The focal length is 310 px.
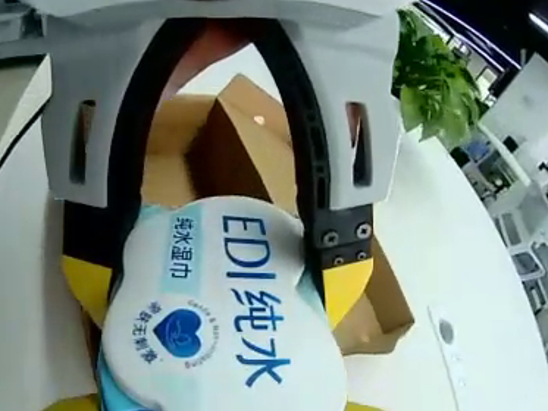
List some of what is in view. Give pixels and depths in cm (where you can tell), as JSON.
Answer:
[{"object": "white table", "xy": [485, 361]}, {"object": "wipes pack", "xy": [224, 317], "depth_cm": 8.5}, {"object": "brown cardboard shoe box", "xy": [237, 126], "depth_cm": 31.3}, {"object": "green plant", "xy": [435, 82], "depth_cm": 50.2}]

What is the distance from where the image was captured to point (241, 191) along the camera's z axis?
0.967 ft

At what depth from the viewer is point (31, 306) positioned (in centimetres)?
18.7

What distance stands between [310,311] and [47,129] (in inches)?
4.07

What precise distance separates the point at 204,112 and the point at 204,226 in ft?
0.847

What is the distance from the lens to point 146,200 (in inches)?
12.03

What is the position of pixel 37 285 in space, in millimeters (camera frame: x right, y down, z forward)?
(-200, 62, 201)

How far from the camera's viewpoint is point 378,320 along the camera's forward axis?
322 mm

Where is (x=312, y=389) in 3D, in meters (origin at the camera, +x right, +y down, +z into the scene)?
(0.012, 0.050, 0.075)

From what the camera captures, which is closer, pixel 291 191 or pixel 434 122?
pixel 291 191

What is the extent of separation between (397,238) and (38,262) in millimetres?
482

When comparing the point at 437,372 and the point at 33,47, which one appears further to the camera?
the point at 33,47

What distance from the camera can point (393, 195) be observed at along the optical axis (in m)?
0.551

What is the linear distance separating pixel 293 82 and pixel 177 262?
0.067 meters

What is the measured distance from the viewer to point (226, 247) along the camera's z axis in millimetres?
107

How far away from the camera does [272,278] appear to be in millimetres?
101

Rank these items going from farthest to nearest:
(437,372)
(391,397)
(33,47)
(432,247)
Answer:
(33,47), (432,247), (437,372), (391,397)

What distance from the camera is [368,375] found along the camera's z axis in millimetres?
289
